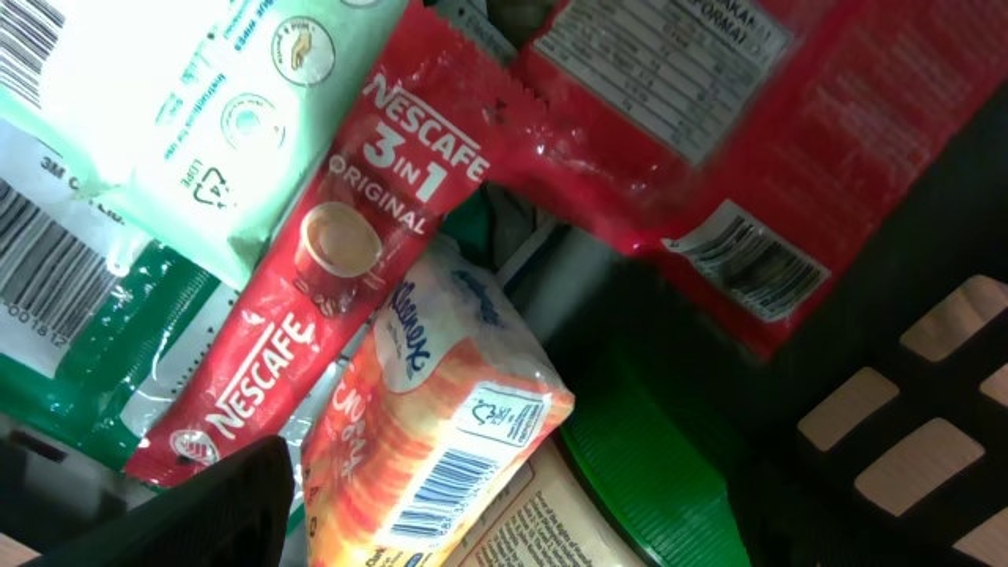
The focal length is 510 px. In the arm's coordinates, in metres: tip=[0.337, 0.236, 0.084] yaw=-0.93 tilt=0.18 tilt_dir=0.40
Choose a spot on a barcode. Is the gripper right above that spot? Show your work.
Barcode: pixel (29, 46)
Where the gripper would land: (501, 446)
Error right in the image ≈ -0.095 m
Error up in the image ≈ 0.076 m
Image right, in the arm's axes = (cos(yaw), sin(yaw)) = (cos(-0.93), sin(-0.93)) = (0.598, -0.802)
Image up, in the arm's axes = (-sin(yaw), cos(yaw)) = (0.802, 0.598)
Move = error right · image right + error up · image up = -0.095 · (0.598, -0.802) + 0.076 · (0.802, 0.598) = (0.004, 0.122) m
Goal = tip + move = (0.337, 0.236) + (0.004, 0.122) = (0.341, 0.358) m
Distance to move = √(0.004² + 0.122²) = 0.122 m
Lined up (within 0.02 m)? 0.122 ≥ 0.02, so no
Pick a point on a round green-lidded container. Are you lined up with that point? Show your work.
Round green-lidded container: pixel (652, 443)
Where the gripper would land: (501, 446)
Error right in the image ≈ 0.032 m
Error up in the image ≈ -0.001 m
Image right, in the arm's axes = (cos(yaw), sin(yaw)) = (cos(-0.93), sin(-0.93)) = (0.598, -0.802)
Image up, in the arm's axes = (-sin(yaw), cos(yaw)) = (0.802, 0.598)
Move = error right · image right + error up · image up = 0.032 · (0.598, -0.802) + (-0.001) · (0.802, 0.598) = (0.018, -0.026) m
Goal = tip + move = (0.337, 0.236) + (0.018, -0.026) = (0.355, 0.210) m
Distance to move = √(0.018² + (-0.026)²) = 0.032 m
Lined up (within 0.02 m)? 0.032 ≥ 0.02, so no
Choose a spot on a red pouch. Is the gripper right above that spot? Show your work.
Red pouch: pixel (443, 111)
Where the gripper would land: (501, 446)
Error right in the image ≈ -0.012 m
Error up in the image ≈ 0.065 m
Image right, in the arm's axes = (cos(yaw), sin(yaw)) = (cos(-0.93), sin(-0.93)) = (0.598, -0.802)
Image up, in the arm's axes = (-sin(yaw), cos(yaw)) = (0.802, 0.598)
Move = error right · image right + error up · image up = -0.012 · (0.598, -0.802) + 0.065 · (0.802, 0.598) = (0.045, 0.048) m
Goal = tip + move = (0.337, 0.236) + (0.045, 0.048) = (0.382, 0.284) m
Distance to move = √(0.045² + 0.048²) = 0.066 m
Lined up (within 0.02 m)? 0.066 ≥ 0.02, so no
